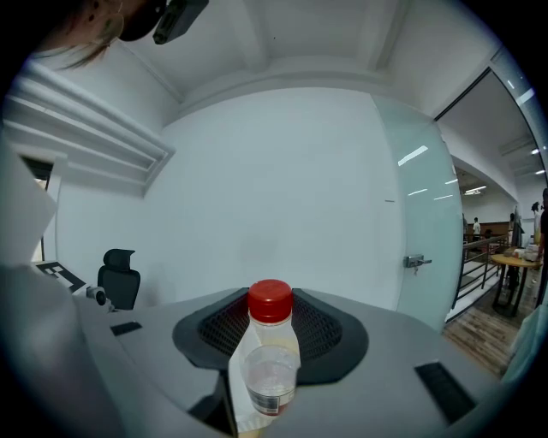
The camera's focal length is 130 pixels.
Question: I want to know how far the spot at (332,193) is from the camera. (in millimetres)
Answer: 799 mm

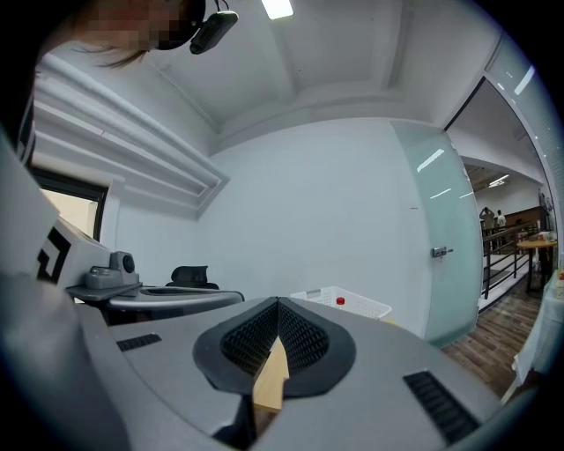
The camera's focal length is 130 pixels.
Question: I want to know how far the spot at (290,214) is from the camera. (in millimetres)
Answer: 1210 mm

